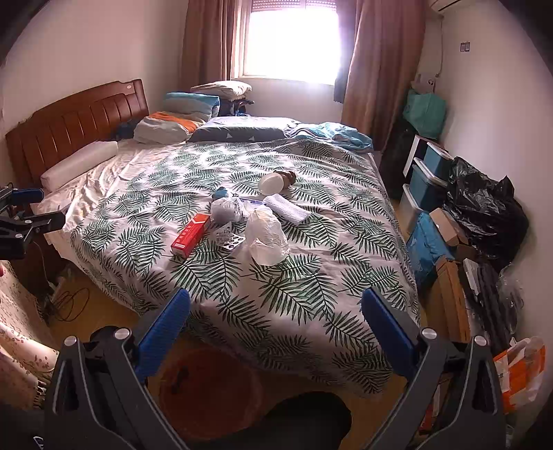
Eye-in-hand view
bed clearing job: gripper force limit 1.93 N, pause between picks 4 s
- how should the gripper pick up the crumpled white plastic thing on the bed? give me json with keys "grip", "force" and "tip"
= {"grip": "pinch a gathered part from above", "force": "light", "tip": "lift slowly so it doesn't slip or tear"}
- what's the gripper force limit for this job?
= 1.93 N
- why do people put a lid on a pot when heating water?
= it keeps the heat in so the water boils sooner.
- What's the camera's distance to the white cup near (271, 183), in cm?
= 70.9
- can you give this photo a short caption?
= robot gripper over a cluttered bed
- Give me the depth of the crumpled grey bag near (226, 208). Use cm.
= 54.8
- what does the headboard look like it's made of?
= dark brown wood
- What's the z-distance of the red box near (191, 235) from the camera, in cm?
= 49.2
